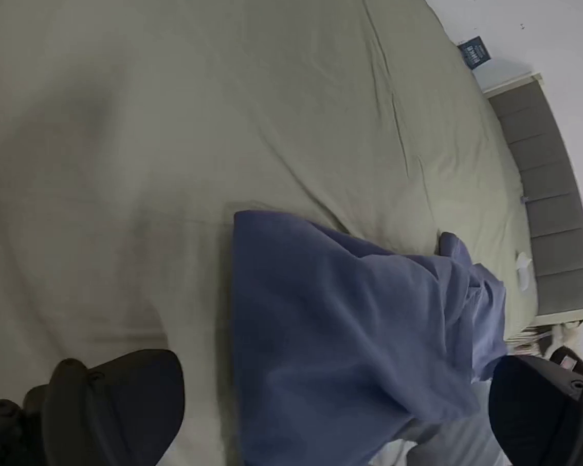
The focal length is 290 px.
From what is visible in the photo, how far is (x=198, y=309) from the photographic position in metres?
0.149

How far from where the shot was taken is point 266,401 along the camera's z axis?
125 mm

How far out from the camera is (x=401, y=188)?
0.312 m

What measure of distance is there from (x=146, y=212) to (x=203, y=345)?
0.246ft

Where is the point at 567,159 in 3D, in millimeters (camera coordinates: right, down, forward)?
(1152, -310, 819)

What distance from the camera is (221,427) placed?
0.456 feet

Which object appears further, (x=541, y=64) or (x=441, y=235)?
(x=541, y=64)

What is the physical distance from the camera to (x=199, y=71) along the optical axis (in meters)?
0.169

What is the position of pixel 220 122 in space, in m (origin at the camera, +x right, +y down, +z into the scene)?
(-0.047, -0.069, 0.176)

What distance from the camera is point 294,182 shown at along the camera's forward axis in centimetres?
20.8

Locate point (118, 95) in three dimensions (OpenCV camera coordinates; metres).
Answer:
(-0.099, -0.073, 0.134)

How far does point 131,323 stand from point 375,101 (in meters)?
0.321

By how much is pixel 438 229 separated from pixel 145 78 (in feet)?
1.231

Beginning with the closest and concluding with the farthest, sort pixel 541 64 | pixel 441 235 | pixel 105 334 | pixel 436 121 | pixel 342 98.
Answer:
1. pixel 105 334
2. pixel 342 98
3. pixel 441 235
4. pixel 436 121
5. pixel 541 64

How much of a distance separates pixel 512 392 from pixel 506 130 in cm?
148.2

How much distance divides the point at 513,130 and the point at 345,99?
1.295 meters

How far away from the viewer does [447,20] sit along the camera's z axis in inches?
34.55

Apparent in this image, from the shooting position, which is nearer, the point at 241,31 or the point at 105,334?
the point at 105,334

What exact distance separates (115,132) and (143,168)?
2.6 cm

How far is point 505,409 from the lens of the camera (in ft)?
0.206

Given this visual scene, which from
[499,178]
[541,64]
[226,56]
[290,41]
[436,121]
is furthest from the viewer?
[541,64]

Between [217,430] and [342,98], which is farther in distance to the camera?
[342,98]

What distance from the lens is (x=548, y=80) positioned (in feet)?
3.291
